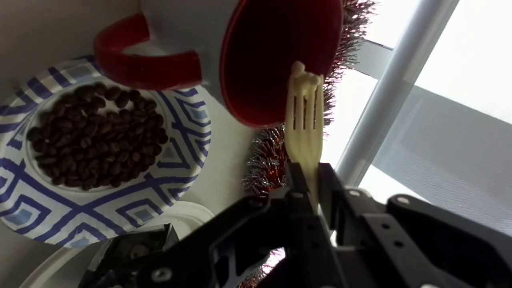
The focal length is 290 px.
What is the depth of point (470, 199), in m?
0.369
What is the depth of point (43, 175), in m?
0.195
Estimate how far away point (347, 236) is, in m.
0.120
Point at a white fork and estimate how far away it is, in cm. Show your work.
Position in the image: (304, 140)
Endpoints: (284, 134), (322, 136)
Span in pixels = √((322 - 284)² + (136 - 134)²) = 38 px
Actual span ≈ 2.2 cm
Depth = focal length × actual span / span in pixels = 290 × 2.2 / 38 = 16.8 cm
